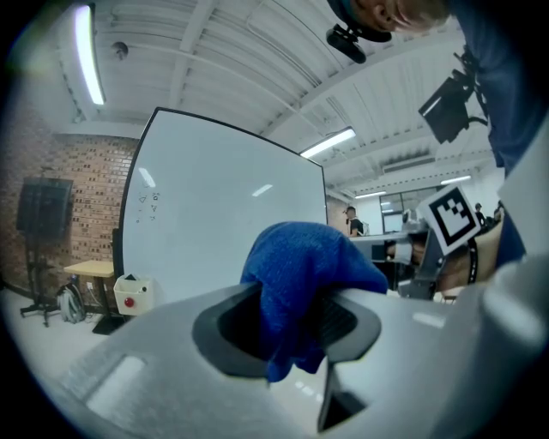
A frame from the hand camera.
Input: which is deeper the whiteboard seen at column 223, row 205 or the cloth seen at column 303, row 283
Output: the whiteboard
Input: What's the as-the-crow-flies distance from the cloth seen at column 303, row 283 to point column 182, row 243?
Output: 48.5 centimeters
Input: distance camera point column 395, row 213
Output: 400.3 centimeters
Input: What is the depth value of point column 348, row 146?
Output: 220.6 centimeters
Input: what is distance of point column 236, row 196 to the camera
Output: 53.1 centimeters
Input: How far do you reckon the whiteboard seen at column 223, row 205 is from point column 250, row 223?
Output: 13.8 centimeters
